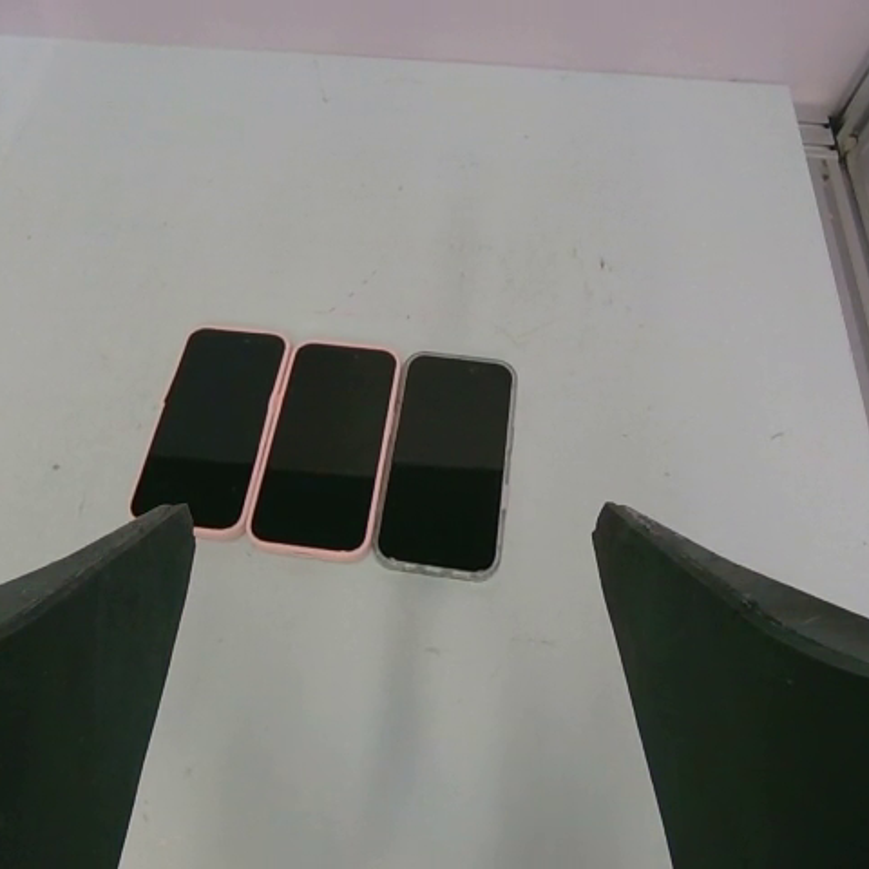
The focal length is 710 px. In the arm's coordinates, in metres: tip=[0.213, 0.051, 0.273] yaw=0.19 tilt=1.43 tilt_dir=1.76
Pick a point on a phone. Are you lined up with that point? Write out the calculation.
Phone: pixel (326, 448)
Going straight down, the gripper lands at: (412, 730)
Gap right in the image: about -0.052 m
Gap up in the image: about 0.166 m
Image right, in the arm's axes = (cos(yaw), sin(yaw)) = (cos(0.19), sin(0.19)) = (0.982, 0.189)
Image up, in the arm's axes = (-sin(yaw), cos(yaw)) = (-0.189, 0.982)
Move = gap right * image right + gap up * image up = -0.052 * (0.982, 0.189) + 0.166 * (-0.189, 0.982) = (-0.082, 0.153) m
Goal = tip + move = (0.213, 0.051) + (-0.082, 0.153) = (0.131, 0.204) m
Distance to move = sqrt((-0.082)^2 + 0.153^2) = 0.174 m
Lined up (within 0.02 m)? 0.174 >= 0.02, so no
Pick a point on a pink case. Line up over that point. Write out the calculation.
Pink case: pixel (263, 544)
Going straight down, the gripper lands at: (412, 730)
Gap right in the image: about -0.087 m
Gap up in the image: about 0.103 m
Image right, in the arm's axes = (cos(yaw), sin(yaw)) = (cos(0.19), sin(0.19)) = (0.982, 0.189)
Image up, in the arm's axes = (-sin(yaw), cos(yaw)) = (-0.189, 0.982)
Move = gap right * image right + gap up * image up = -0.087 * (0.982, 0.189) + 0.103 * (-0.189, 0.982) = (-0.105, 0.085) m
Goal = tip + move = (0.213, 0.051) + (-0.105, 0.085) = (0.108, 0.136) m
Distance to move = sqrt((-0.105)^2 + 0.085^2) = 0.135 m
Lined up to begin with (within 0.02 m)? 0.135 >= 0.02, so no
